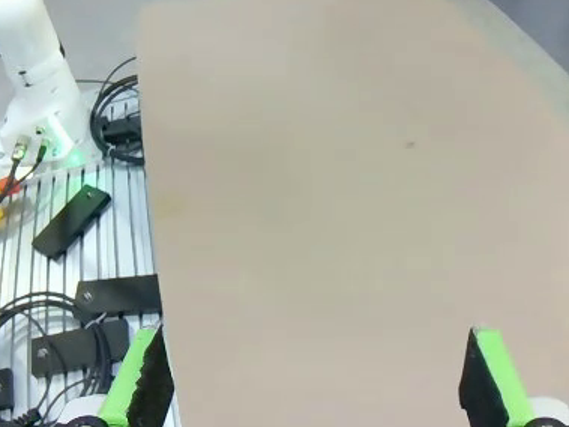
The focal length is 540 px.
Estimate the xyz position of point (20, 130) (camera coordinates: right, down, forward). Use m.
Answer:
(-0.496, -0.152, 0.932)

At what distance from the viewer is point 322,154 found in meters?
0.72

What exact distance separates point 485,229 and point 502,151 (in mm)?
141

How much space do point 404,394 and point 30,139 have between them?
796 millimetres

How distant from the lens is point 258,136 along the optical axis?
2.482 ft

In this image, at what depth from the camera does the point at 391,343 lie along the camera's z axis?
537 millimetres

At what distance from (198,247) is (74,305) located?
243 mm

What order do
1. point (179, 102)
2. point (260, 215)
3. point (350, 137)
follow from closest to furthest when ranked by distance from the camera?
point (260, 215) → point (350, 137) → point (179, 102)

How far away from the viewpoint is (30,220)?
0.90 metres

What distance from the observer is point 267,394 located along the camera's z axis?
514 millimetres

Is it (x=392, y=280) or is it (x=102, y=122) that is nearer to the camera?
(x=392, y=280)

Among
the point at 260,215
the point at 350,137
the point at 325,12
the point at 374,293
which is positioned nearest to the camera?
the point at 374,293

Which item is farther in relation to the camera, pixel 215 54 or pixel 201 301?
pixel 215 54

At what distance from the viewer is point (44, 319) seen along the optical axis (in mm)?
764

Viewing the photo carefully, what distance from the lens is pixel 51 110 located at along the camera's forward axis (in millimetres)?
921

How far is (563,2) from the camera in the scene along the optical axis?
8.582ft

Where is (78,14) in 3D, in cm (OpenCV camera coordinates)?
(-124.3, -118.4, 296.8)

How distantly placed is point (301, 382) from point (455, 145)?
385 millimetres

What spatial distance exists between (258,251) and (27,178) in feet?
1.88

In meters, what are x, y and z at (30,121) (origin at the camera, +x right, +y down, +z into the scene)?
(-0.469, -0.166, 0.923)

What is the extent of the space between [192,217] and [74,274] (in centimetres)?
27.4

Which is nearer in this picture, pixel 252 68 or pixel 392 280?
pixel 392 280

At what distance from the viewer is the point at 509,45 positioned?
7.698 ft
